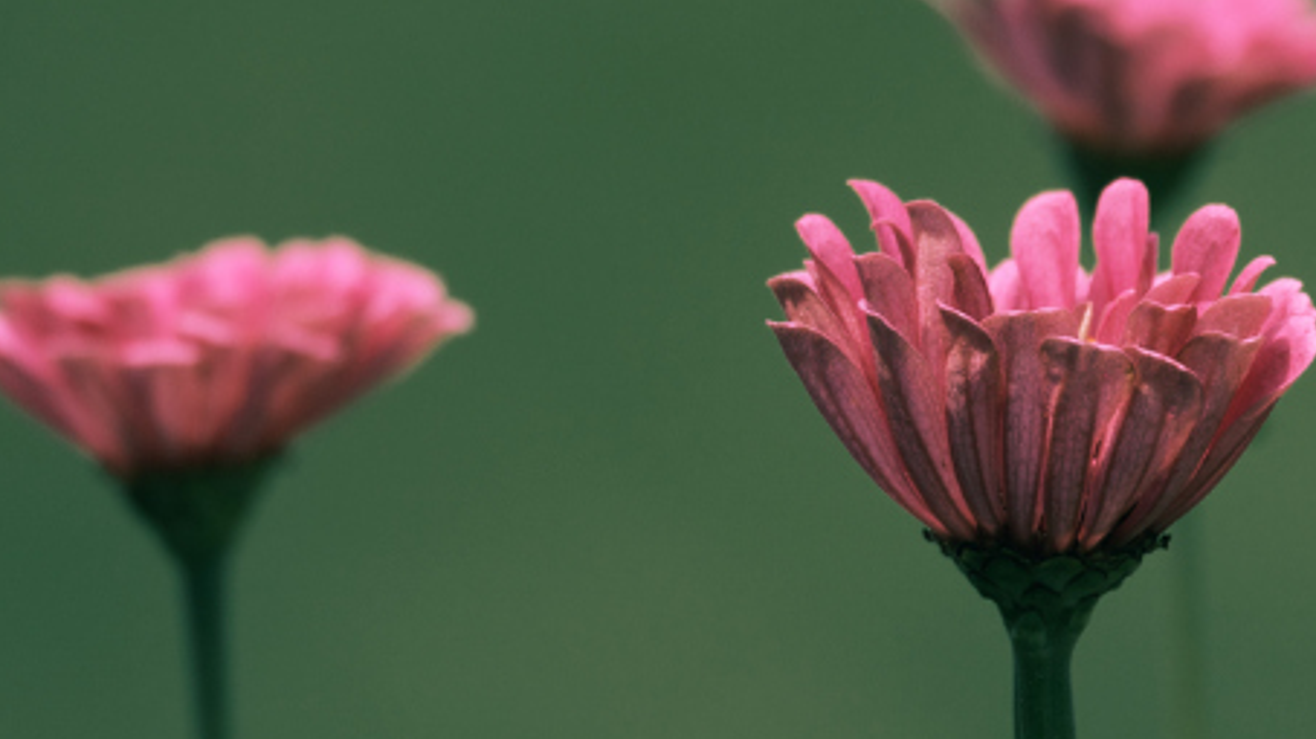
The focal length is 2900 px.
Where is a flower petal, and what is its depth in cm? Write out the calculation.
Pixel: (975, 418)
Edge pixels: (960, 314), (989, 531)
Apparent span = sqrt((989 - 960)**2 + (531 - 314)**2) = 219 px
True span ~ 2.1 cm
Distance = focal length * true span / apparent span = 2900 * 2.1 / 219 = 27.8 cm
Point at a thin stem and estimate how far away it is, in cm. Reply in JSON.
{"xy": [207, 615], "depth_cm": 36.2}
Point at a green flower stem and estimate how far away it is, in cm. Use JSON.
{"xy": [1192, 560], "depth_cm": 38.4}
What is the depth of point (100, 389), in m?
0.357
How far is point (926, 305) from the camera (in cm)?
28.3
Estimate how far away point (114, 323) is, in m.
0.358
